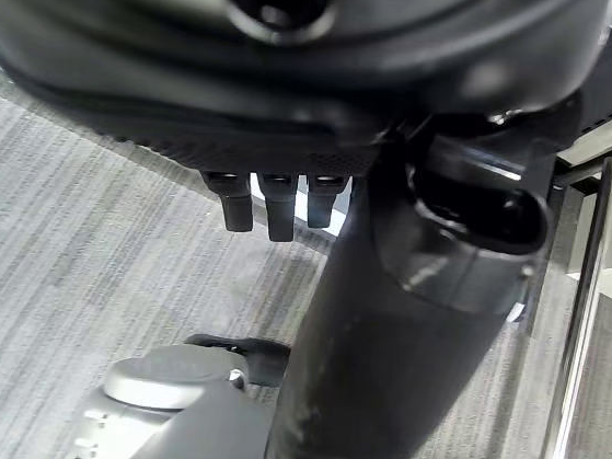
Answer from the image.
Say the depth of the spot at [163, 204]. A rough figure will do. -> 60 cm.
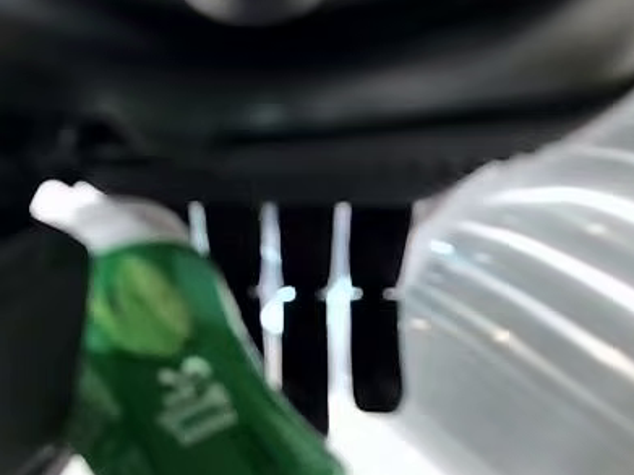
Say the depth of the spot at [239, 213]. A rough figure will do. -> 9 cm.
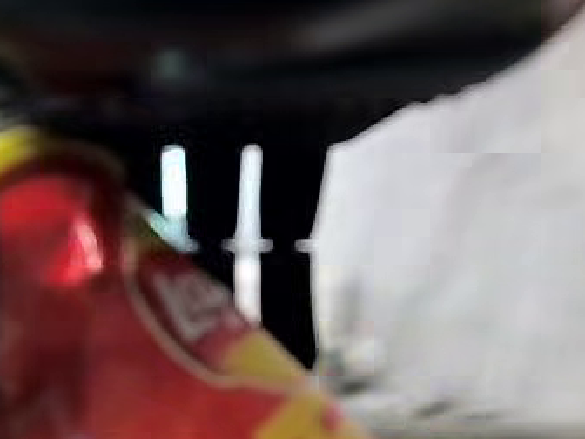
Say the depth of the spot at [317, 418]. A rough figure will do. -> 8 cm.
